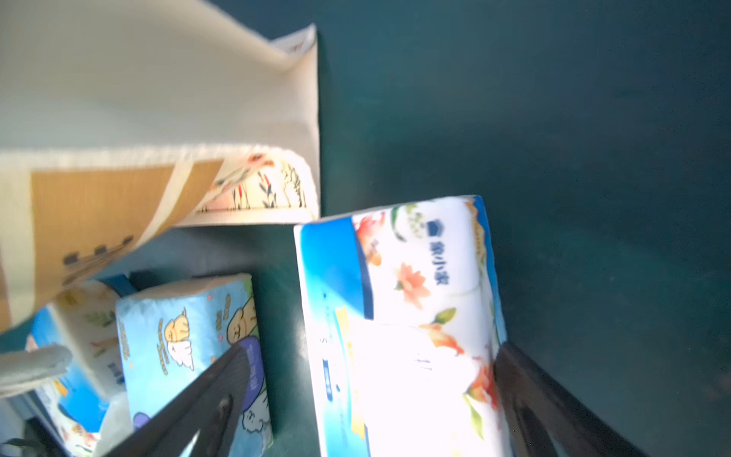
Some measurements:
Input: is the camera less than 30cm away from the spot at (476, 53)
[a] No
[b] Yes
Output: [b] Yes
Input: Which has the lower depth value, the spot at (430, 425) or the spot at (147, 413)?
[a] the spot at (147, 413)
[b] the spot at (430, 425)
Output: [b] the spot at (430, 425)
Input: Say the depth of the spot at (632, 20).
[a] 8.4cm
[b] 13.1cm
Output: [b] 13.1cm
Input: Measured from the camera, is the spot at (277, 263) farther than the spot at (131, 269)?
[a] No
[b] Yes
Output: [a] No
